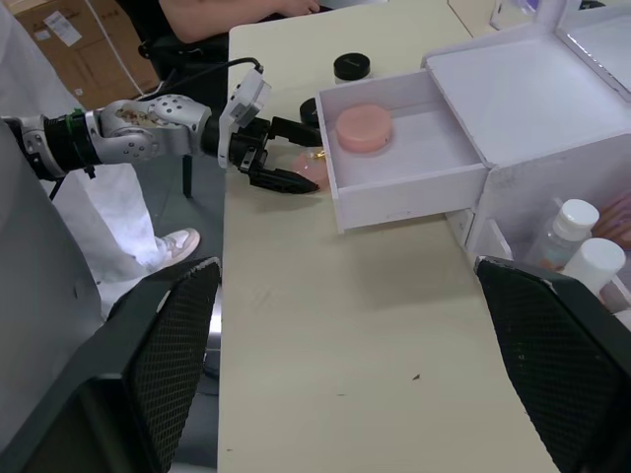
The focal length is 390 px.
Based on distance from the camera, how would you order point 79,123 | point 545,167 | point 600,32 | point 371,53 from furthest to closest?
point 371,53 → point 79,123 → point 600,32 → point 545,167

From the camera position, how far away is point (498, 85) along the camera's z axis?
0.332 metres

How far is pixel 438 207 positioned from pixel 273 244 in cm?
16.9

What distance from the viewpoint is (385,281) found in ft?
1.196

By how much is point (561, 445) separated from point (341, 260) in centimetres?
31.2

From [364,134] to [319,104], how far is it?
51 mm

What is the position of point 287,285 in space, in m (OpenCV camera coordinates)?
(-0.026, 0.051, 0.371)

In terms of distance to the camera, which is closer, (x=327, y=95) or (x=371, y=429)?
(x=371, y=429)

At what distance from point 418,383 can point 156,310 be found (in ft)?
0.939

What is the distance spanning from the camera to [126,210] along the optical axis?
0.987 m

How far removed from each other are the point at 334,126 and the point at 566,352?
352 mm

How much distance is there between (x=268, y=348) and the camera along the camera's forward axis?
0.336m

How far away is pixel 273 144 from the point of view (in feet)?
1.621

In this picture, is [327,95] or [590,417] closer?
[590,417]

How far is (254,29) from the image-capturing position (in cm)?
68.7

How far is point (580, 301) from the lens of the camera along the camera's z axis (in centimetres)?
7.0

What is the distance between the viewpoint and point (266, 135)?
17.06 inches

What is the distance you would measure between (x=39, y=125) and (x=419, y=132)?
38.0 centimetres

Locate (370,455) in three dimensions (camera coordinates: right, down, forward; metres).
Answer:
(0.040, 0.164, 0.283)

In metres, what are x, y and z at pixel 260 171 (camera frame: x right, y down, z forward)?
(-0.058, -0.065, 0.419)

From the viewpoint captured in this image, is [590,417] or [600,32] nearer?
[590,417]

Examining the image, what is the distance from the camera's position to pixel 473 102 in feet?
1.057

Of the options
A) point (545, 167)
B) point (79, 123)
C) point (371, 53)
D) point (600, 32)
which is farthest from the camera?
point (371, 53)
